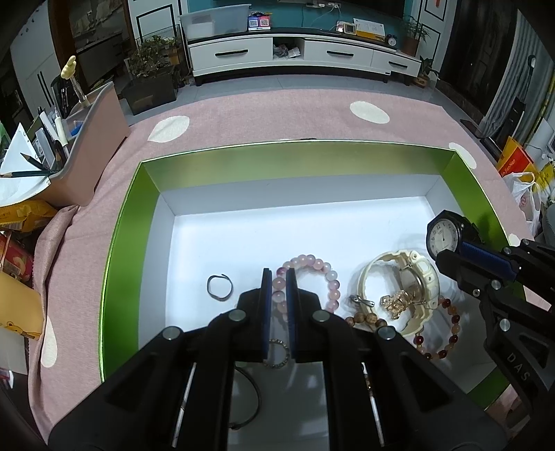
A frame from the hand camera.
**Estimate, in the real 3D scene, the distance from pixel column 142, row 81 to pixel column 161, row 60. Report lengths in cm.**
Close to 25.1 cm.

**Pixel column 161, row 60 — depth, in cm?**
It's roughly 110.6 cm from the lens.

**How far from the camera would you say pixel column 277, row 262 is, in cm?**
That's 16.4 cm.

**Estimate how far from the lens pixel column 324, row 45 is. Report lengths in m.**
Approximately 1.178 m.

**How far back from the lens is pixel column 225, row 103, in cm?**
Its depth is about 29.6 cm.

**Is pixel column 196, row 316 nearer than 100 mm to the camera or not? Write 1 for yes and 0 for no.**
0

